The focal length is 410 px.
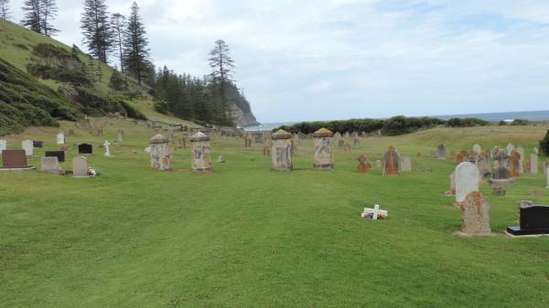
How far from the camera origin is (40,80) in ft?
168

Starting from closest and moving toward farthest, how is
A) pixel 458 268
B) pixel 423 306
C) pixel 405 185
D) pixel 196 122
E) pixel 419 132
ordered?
pixel 423 306, pixel 458 268, pixel 405 185, pixel 419 132, pixel 196 122

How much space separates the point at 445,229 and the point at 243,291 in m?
5.89

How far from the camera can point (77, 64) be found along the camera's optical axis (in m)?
63.7

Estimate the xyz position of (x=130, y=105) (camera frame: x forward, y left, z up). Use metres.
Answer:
(55.38, 19.59, 6.59)

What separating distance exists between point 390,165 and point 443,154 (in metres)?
9.71

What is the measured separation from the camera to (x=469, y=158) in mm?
19031

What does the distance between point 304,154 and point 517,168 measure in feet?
44.3

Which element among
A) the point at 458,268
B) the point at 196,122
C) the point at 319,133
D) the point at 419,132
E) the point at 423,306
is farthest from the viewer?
the point at 196,122

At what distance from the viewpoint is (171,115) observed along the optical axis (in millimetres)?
68750

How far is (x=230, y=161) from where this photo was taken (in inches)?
966

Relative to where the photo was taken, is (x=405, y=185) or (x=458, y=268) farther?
(x=405, y=185)

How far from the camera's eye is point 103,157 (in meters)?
22.2

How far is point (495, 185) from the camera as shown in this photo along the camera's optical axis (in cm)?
1692

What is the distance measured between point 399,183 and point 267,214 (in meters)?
8.41

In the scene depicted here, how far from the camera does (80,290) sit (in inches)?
284

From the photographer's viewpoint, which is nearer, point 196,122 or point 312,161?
point 312,161

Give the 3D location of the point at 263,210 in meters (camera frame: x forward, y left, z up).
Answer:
(10.96, 0.28, -1.53)

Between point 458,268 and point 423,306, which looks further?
point 458,268

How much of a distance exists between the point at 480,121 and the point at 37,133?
48655mm

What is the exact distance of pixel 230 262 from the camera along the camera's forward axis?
7285 millimetres

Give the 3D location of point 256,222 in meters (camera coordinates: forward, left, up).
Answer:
(9.81, 0.43, -1.65)

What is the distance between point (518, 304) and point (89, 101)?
51.0 m
